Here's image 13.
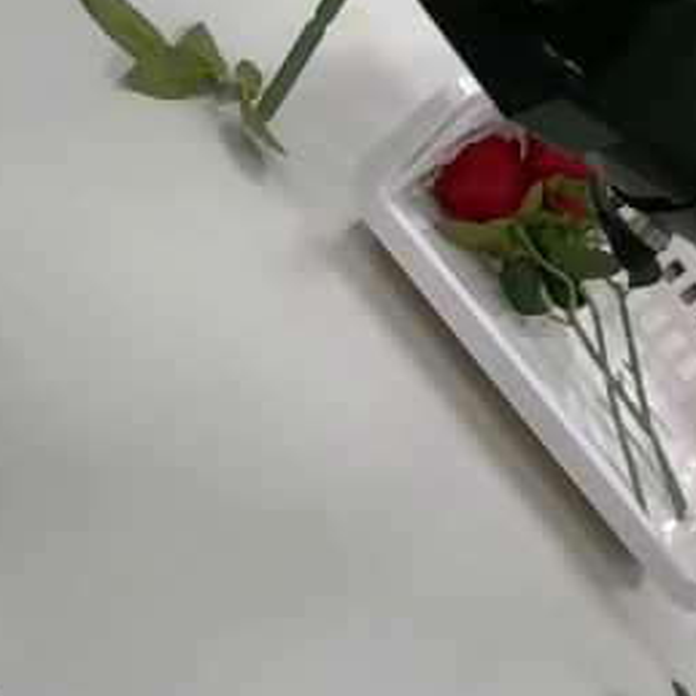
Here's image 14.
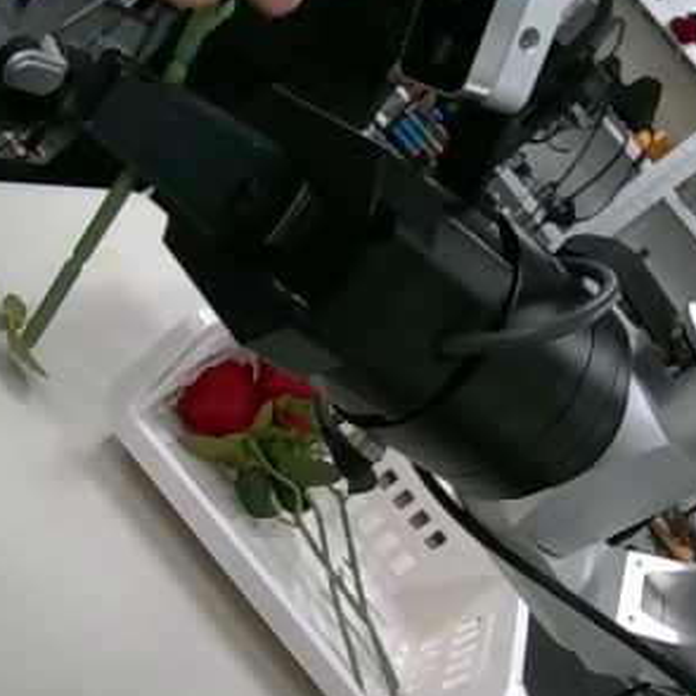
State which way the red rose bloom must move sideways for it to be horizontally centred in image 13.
left

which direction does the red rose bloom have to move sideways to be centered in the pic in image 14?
right

